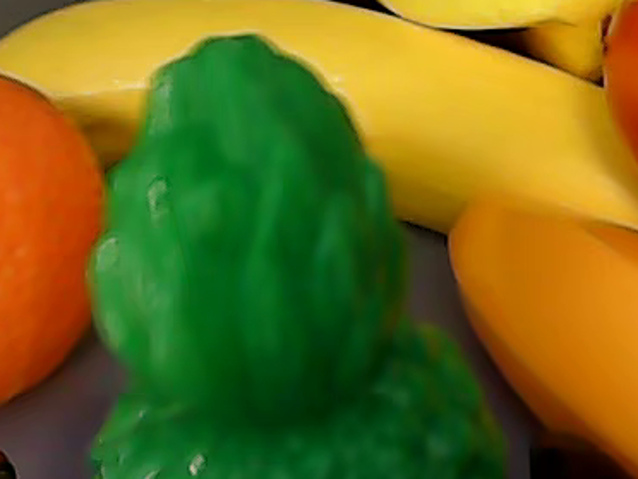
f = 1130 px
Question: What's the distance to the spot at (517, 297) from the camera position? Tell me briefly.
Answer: The spot at (517, 297) sits about 6.1 inches away.

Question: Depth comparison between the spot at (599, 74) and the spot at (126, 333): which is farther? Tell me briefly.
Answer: The spot at (599, 74), I'd say.

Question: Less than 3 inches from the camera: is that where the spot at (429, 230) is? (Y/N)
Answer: N

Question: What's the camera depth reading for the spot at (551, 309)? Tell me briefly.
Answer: I'd estimate 5.8 inches.

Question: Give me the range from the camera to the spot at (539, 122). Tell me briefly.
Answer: It's 7.2 inches away.

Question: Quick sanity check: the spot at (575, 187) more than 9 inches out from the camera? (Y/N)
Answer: N

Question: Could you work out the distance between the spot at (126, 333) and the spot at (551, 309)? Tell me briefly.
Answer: approx 2.6 inches

